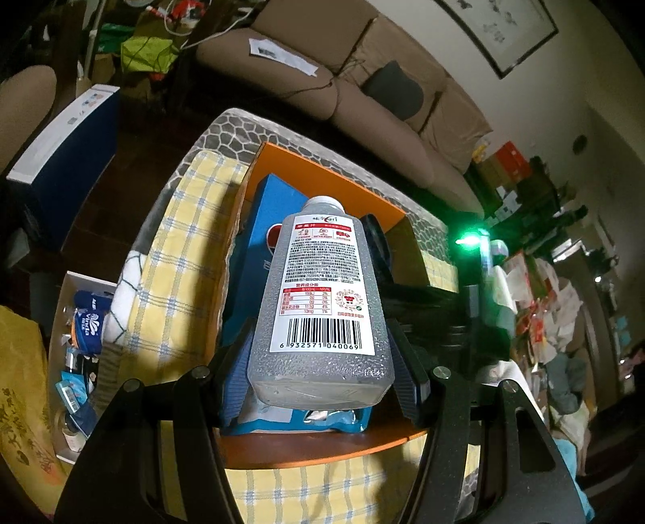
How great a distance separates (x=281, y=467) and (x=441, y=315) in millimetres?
146

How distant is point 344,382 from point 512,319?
0.17m

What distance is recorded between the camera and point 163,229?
229 mm

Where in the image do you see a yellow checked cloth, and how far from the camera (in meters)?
[186,242], 0.240 meters

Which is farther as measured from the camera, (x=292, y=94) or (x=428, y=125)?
(x=428, y=125)

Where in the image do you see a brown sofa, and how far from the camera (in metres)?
(363, 81), 1.056 metres

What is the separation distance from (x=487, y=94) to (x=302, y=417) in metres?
2.34

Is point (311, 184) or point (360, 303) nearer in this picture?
point (360, 303)

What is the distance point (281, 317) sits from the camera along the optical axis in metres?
0.10

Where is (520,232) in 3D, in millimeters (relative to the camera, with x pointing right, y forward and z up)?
(2507, 2350, 336)

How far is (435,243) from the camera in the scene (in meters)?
0.62

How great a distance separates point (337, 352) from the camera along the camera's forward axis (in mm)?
88

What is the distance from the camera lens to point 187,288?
0.22 metres

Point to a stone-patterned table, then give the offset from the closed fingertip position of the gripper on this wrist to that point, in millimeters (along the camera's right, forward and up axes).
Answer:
(234, 133), offset (-149, 242, 252)

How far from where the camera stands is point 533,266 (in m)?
0.68

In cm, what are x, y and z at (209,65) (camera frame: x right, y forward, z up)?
(-40.1, 62.8, 70.1)

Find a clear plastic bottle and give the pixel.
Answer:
(323,290)

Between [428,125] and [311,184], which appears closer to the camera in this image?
[311,184]

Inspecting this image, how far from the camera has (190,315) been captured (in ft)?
0.68

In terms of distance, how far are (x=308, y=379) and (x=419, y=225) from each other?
1.984 ft

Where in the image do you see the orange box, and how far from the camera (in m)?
[310,176], 0.294 m

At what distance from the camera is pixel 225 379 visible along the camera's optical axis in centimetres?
7.2
